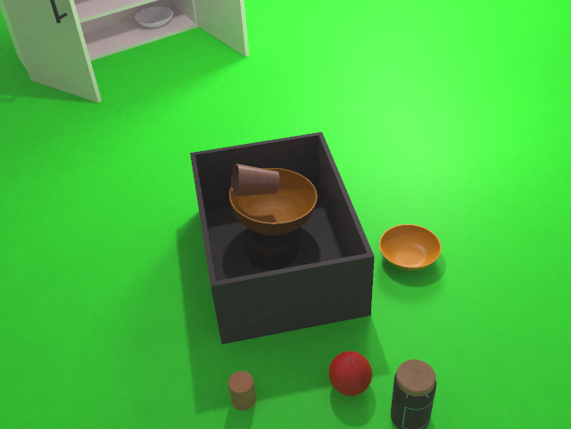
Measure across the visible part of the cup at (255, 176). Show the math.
Physical size ≈ 5.6 cm
Endpoints: (255, 167), (255, 194)
Apparent size = 194 − 167 = 27 px
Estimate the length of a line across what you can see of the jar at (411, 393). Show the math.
Physical size ≈ 6.6 cm
Endpoints: (392, 392), (434, 396)
Apparent size = √((434 − 392)² + (396 − 392)²) = 42 px
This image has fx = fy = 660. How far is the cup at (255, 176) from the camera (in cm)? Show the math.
Depth = focal length × physical size / apparent size = 660 × 5.6 / 27 = 136.9 cm
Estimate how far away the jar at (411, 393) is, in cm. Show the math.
Depth = focal length × physical size / apparent size = 660 × 6.6 / 42 = 103.7 cm
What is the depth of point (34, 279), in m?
1.43
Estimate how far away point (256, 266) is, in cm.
141.9
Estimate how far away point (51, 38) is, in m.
1.86
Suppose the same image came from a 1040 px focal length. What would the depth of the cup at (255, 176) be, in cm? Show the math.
Depth = focal length × physical size / apparent size = 1040 × 5.6 / 27 = 215.7 cm
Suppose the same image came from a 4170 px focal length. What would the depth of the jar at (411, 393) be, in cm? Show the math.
Depth = focal length × physical size / apparent size = 4170 × 6.6 / 42 = 655.3 cm
